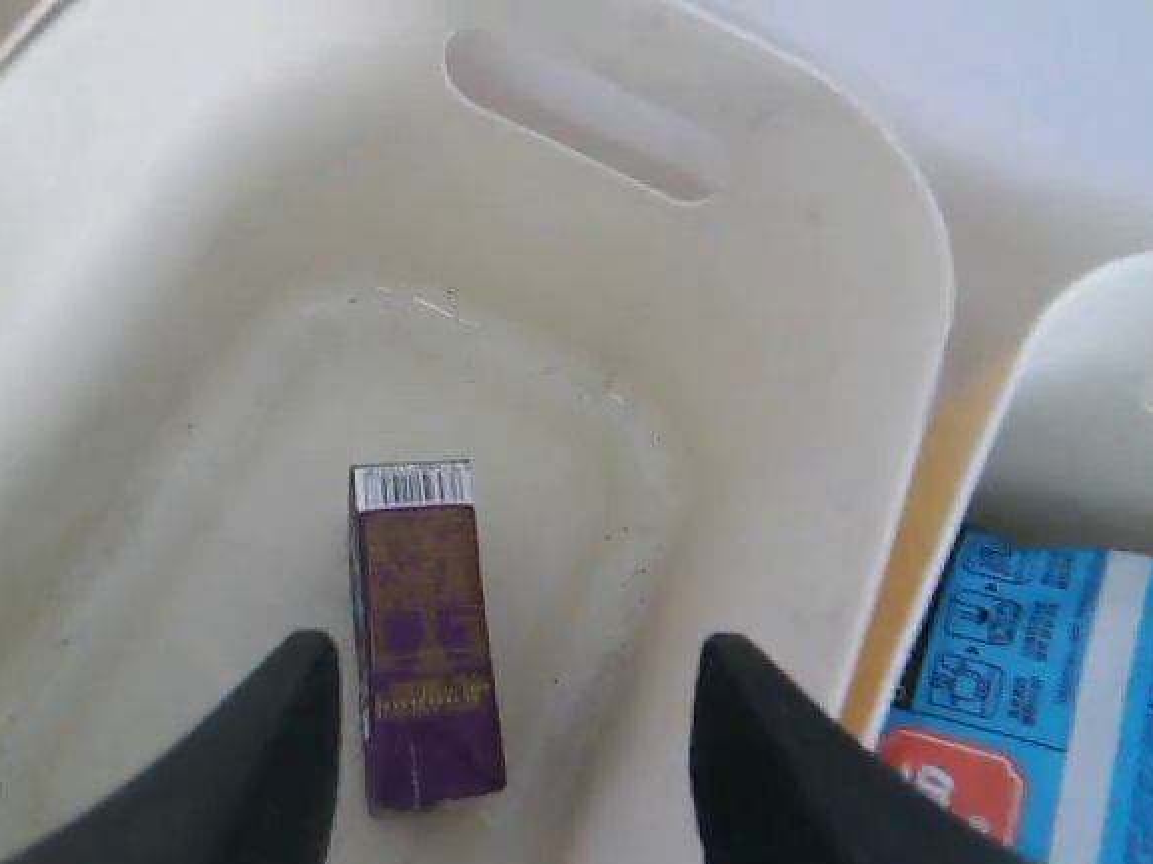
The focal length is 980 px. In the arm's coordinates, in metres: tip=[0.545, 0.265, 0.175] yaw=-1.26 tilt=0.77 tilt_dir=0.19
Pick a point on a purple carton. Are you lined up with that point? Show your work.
Purple carton: at (423, 629)
Spot straight below the gripper: (460, 774)
Error right in the picture ≈ -0.011 m
Error up in the picture ≈ 0.032 m
Picture right, in the arm's axes = (cos(yaw), sin(yaw)) = (cos(-1.26), sin(-1.26)) = (0.306, -0.952)
Picture up, in the arm's axes = (-sin(yaw), cos(yaw)) = (0.952, 0.306)
Move = error right × picture right + error up × picture up = -0.011 × (0.306, -0.952) + 0.032 × (0.952, 0.306) = (0.027, 0.020) m
Target = tip + move = (0.545, 0.265) + (0.027, 0.020) = (0.572, 0.285) m
Distance to move = √(0.027² + 0.020²) = 0.034 m
Lined up (within 0.02 m)? 0.034 ≥ 0.02, so no
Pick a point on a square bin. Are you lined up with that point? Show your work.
Square bin: at (856, 300)
Spot straight below the gripper: (460, 774)
Error right in the picture ≈ 0.072 m
Error up in the picture ≈ 0.088 m
Picture right, in the arm's axes = (cos(yaw), sin(yaw)) = (cos(-1.26), sin(-1.26)) = (0.306, -0.952)
Picture up, in the arm's axes = (-sin(yaw), cos(yaw)) = (0.952, 0.306)
Move = error right × picture right + error up × picture up = 0.072 × (0.306, -0.952) + 0.088 × (0.952, 0.306) = (0.106, -0.042) m
Target = tip + move = (0.545, 0.265) + (0.106, -0.042) = (0.651, 0.223) m
Distance to move = √(0.106² + (-0.042)²) = 0.114 m
Lined up (within 0.02 m)? 0.114 ≥ 0.02, so no
